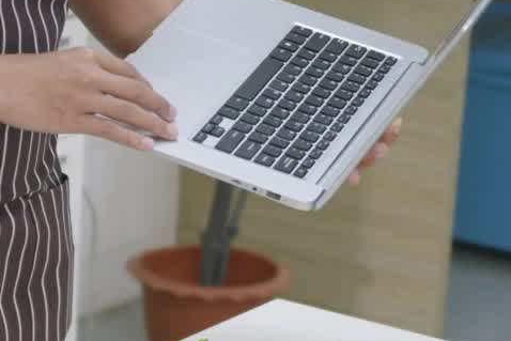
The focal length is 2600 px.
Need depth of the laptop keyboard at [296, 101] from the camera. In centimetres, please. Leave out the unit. 251.8
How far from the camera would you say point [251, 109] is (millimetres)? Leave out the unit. 2508
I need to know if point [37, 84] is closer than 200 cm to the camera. no
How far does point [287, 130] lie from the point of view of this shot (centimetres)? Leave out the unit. 248.3
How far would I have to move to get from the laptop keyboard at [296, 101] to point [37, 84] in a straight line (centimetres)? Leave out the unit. 25.0
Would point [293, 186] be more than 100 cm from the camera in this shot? yes
